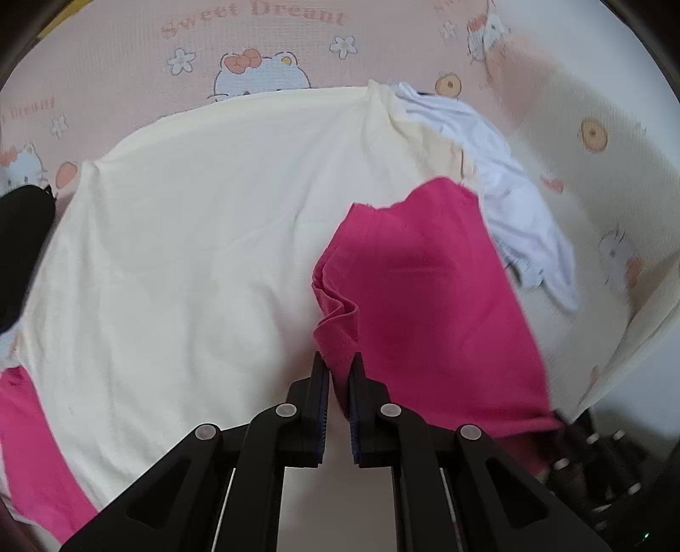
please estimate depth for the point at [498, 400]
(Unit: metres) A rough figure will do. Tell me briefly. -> The z-distance from the camera to the point at [498, 400] is 0.15 metres.
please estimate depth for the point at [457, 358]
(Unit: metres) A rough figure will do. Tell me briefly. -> The z-distance from the camera to the point at [457, 358] is 0.17 metres.
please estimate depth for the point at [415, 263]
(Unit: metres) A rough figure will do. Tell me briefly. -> The z-distance from the camera to the point at [415, 263] is 0.21 metres.
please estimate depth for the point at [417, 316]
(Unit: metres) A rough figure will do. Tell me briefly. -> The z-distance from the camera to the point at [417, 316] is 0.19 metres.
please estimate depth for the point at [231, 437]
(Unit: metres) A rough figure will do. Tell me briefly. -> The z-distance from the camera to the point at [231, 437] is 0.07 metres.
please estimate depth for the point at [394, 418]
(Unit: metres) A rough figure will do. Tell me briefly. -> The z-distance from the camera to the point at [394, 418] is 0.07 metres.
